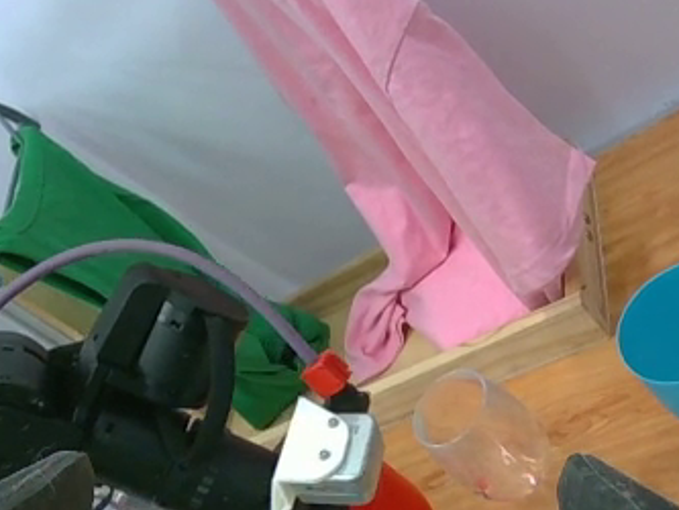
1. how far do the fingers have to go forward to get to the pink shirt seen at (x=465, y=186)
around 35.0 cm
2. Figure out whether the pink shirt lies left or right of the hand.
right
